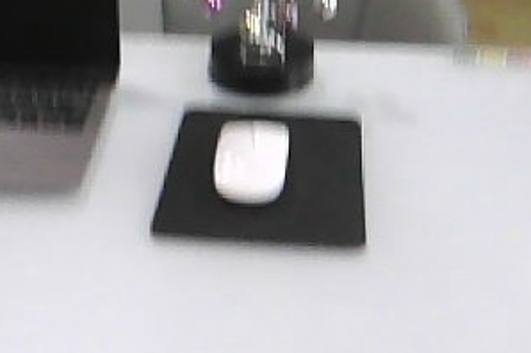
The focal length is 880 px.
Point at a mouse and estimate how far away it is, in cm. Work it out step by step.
Position in the image: (253, 147)
Edges: (214, 162), (287, 162)
Size in pixels = 287 − 214 = 73 px
Actual size ≈ 5.8 cm
Depth = focal length × actual size ÷ size in pixels = 880 × 5.8 ÷ 73 = 69.9 cm
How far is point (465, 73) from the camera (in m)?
0.88
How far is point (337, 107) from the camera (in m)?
0.82
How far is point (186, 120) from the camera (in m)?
0.79
